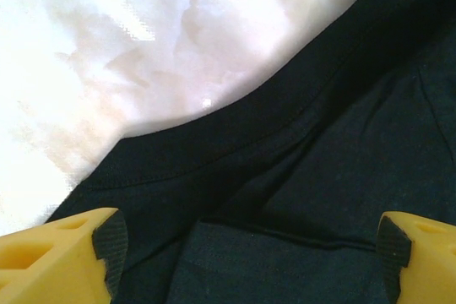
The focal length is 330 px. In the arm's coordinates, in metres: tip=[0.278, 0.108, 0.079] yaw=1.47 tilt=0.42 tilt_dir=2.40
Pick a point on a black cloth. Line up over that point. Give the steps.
Black cloth: at (252, 203)
Where the gripper would land: (215, 162)
Offset right in the picture ≈ 0.016 m
Offset up in the picture ≈ -0.017 m
Picture right, in the arm's axes = (cos(yaw), sin(yaw)) = (cos(1.47), sin(1.47)) = (0.101, 0.995)
Picture up, in the arm's axes = (-sin(yaw), cos(yaw)) = (-0.995, 0.101)
Move = offset right × picture right + offset up × picture up = 0.016 × (0.101, 0.995) + (-0.017) × (-0.995, 0.101) = (0.019, 0.014) m
Target = tip + move = (0.278, 0.108) + (0.019, 0.014) = (0.297, 0.122) m
Distance to move = √(0.019² + 0.014²) = 0.024 m
Already lined up (within 0.02 m)? 0.024 ≥ 0.02, so no
